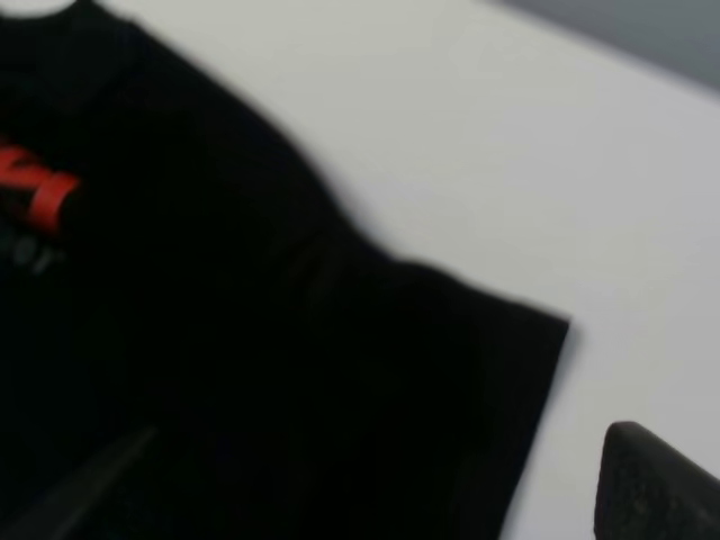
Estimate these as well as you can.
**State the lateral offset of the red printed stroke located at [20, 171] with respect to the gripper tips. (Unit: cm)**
Left by 12.8 centimetres.

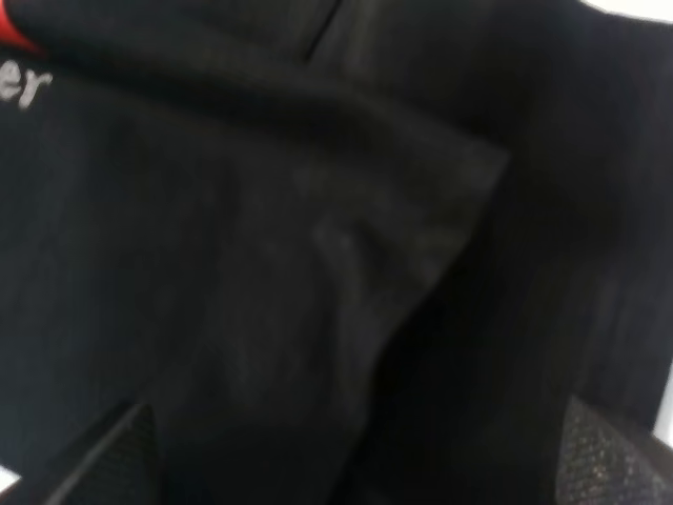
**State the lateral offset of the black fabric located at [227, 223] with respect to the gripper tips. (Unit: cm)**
Left by 3.2 centimetres.

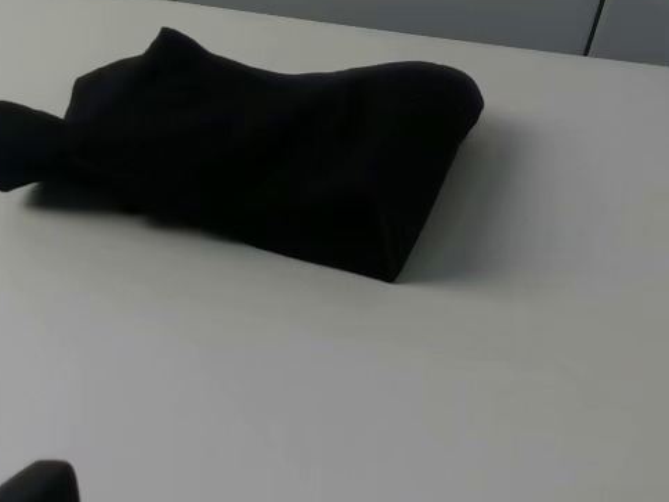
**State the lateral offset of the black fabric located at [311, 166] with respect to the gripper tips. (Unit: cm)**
Left by 4.0 centimetres.

